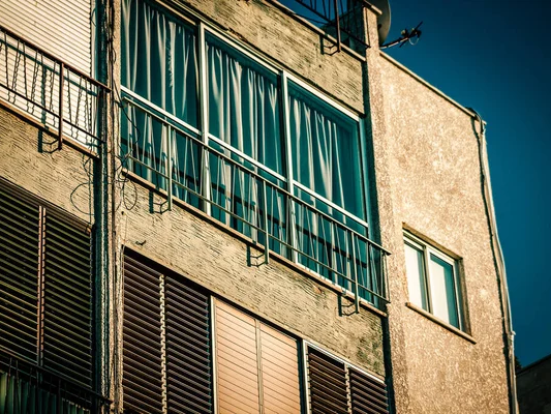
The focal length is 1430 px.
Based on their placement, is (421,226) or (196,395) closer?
(196,395)

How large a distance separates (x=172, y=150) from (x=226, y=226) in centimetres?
113

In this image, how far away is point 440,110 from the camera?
21.0 metres

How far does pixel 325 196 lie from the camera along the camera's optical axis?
18.3 m

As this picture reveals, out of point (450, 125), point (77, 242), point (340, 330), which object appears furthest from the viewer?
point (450, 125)

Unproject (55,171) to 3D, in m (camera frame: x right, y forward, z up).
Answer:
(-2.21, 14.38, 0.36)

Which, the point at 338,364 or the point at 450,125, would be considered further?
the point at 450,125

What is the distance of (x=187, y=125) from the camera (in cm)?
1662

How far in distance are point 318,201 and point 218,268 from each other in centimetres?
279

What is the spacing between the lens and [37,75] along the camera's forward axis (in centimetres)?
1490

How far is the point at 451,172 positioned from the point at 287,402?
5.96 meters

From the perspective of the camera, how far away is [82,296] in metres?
14.0

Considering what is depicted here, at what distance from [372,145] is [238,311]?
4.17 metres

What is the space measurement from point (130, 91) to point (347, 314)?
12.3ft

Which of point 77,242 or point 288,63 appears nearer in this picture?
point 77,242

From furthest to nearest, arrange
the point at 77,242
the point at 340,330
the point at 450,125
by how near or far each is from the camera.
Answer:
the point at 450,125 > the point at 340,330 > the point at 77,242

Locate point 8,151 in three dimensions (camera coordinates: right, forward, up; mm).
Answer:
(-2608, 14003, 541)

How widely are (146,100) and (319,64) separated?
11.0 feet

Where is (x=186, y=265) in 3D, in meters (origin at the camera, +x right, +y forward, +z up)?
(-0.95, 15.35, -0.63)

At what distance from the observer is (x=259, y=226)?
55.8ft

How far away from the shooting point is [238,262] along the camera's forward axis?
15984 millimetres

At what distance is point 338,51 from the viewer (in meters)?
19.2

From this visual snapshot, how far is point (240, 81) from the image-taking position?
698 inches
